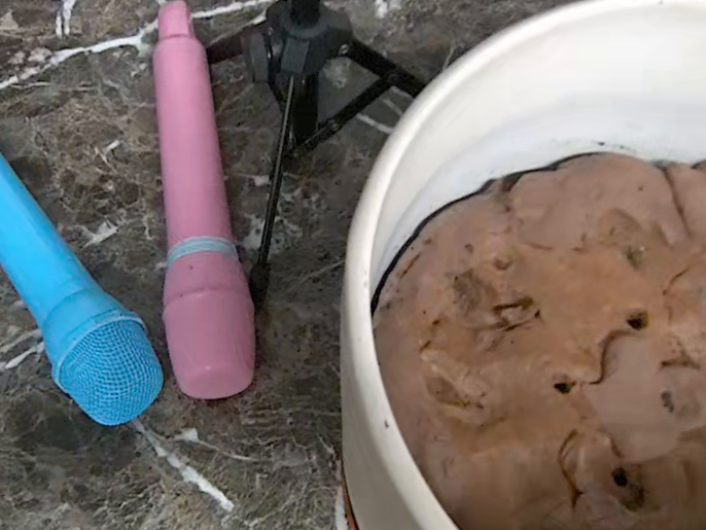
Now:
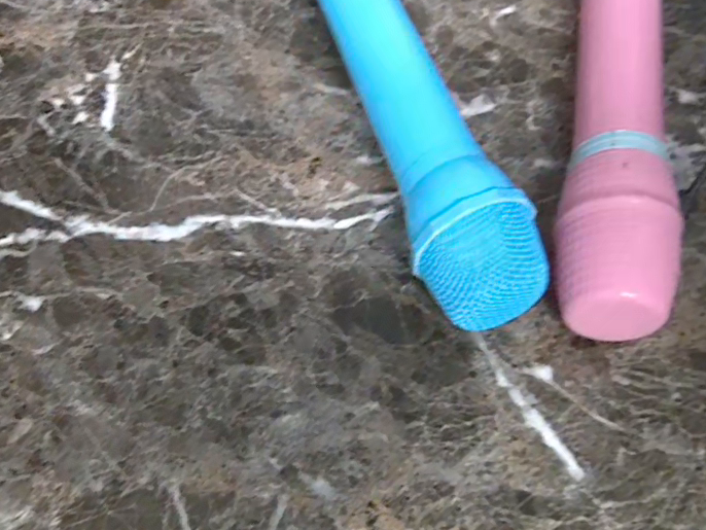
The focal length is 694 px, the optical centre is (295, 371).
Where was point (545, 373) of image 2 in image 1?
[192, 434]
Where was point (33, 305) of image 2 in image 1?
out of view
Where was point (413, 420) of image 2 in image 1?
[98, 507]
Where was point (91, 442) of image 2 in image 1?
out of view
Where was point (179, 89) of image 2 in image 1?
out of view
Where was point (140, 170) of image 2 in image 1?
out of view
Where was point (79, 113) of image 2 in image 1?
out of view
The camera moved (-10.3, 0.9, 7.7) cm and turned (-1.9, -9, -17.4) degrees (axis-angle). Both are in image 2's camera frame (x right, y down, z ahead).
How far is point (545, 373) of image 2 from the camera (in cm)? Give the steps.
In image 1: (192, 434)
Lens distortion: small
With the camera's turn undone = (192, 434) rotated by (1.9, 9, 17.4) degrees = (290, 394)
Shift in x = 290 - 545 = -255 px
Pixels from centre = 290 - 295 = -5 px
Depth = (focal length · move right - pixels from centre · move ahead) / shift = (694 · (-10.3) - (-5) · 7.7) / (-255) = (-7148.2 - (-38.5)) / (-255) = -7109.7 / (-255) = 27.9 cm
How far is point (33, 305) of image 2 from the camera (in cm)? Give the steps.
In image 1: out of view, so can't triangulate
Estimated depth ≈ 31.0 cm
